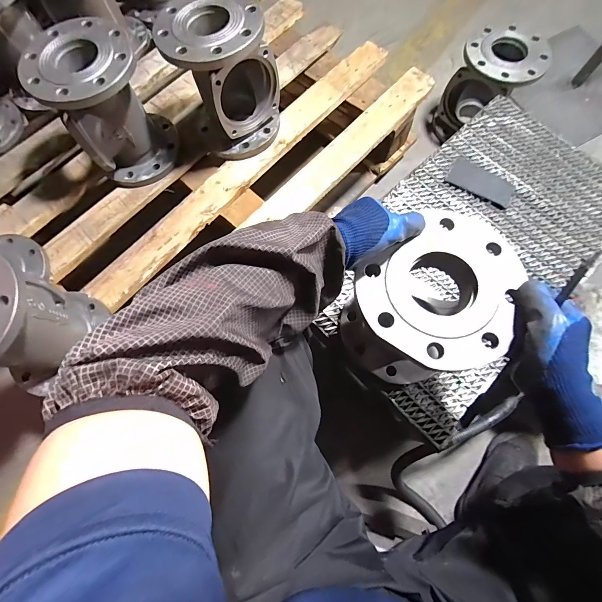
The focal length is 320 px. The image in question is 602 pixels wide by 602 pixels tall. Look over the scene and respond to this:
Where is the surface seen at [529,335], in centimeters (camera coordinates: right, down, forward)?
(22.9, 3.4, 32.0)

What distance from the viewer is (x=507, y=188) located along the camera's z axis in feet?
2.219

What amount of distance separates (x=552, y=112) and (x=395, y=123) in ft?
2.408

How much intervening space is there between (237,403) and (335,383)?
0.454 meters

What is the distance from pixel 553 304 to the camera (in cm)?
32.1

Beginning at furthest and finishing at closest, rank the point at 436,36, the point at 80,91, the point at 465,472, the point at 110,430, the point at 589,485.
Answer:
1. the point at 436,36
2. the point at 465,472
3. the point at 80,91
4. the point at 589,485
5. the point at 110,430

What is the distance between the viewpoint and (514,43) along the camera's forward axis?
74.3 centimetres

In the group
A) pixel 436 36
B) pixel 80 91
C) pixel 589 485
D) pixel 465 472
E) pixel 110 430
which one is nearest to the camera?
pixel 110 430

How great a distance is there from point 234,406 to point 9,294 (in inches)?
13.79

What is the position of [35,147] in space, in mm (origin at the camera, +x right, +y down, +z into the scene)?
(-636, -368, 766)

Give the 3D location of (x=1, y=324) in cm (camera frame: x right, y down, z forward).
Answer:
(-38.3, 3.1, 41.0)

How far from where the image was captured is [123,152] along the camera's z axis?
2.268 ft

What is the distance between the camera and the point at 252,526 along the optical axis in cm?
30.9

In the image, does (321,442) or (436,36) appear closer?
(321,442)

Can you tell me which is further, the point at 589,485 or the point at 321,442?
the point at 321,442

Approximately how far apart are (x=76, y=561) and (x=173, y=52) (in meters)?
0.674

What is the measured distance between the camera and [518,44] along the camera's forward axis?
2.426 feet

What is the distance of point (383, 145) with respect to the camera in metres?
0.829

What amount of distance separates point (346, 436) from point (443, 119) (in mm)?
906

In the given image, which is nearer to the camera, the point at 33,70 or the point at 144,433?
the point at 144,433

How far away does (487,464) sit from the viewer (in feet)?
2.130

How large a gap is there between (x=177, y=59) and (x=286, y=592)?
74.9cm

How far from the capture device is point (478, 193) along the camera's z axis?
2.203ft
